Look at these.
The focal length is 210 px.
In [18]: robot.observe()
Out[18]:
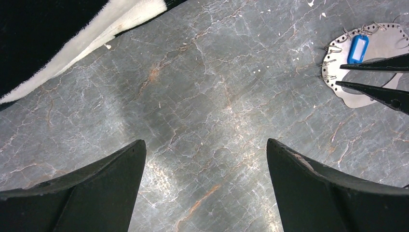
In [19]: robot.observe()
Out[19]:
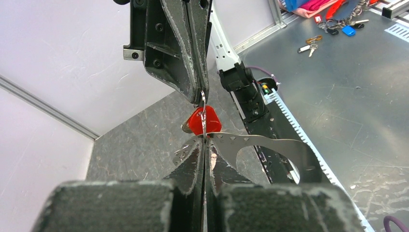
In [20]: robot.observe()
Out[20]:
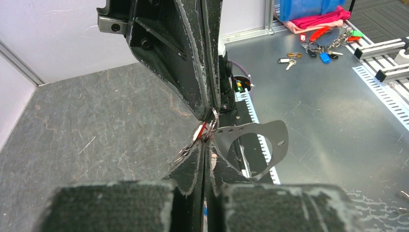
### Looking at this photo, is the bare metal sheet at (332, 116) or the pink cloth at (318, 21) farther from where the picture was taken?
the pink cloth

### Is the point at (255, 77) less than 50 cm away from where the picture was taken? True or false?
false

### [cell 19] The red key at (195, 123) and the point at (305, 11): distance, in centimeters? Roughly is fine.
82 cm

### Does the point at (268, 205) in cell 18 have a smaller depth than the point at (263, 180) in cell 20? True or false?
true

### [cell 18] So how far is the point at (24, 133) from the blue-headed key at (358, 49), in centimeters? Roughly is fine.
44 cm

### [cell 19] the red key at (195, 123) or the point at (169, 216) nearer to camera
the point at (169, 216)

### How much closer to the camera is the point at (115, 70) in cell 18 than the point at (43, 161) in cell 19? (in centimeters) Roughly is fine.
55 cm

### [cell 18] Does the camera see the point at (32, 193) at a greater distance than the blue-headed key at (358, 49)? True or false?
false

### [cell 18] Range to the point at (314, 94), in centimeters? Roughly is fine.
30 cm

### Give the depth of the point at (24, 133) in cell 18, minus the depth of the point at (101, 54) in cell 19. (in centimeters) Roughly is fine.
-58 cm

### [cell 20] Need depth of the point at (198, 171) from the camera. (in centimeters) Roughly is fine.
9 cm

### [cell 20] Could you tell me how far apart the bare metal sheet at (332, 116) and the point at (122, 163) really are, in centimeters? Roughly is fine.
59 cm

